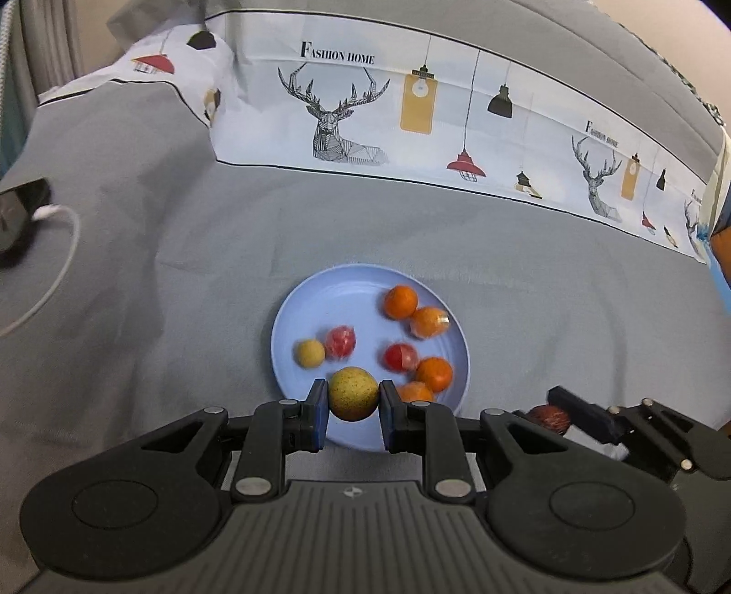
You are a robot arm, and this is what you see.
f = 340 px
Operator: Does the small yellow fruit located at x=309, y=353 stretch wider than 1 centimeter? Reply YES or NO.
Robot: YES
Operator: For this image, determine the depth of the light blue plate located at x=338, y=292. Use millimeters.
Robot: ~359 millimeters
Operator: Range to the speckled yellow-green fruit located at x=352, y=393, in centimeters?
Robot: ~12.7 centimeters
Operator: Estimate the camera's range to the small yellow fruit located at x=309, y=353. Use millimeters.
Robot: ~303 millimeters
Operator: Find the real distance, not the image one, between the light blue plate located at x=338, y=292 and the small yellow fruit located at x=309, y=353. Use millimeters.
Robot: ~83 millimeters
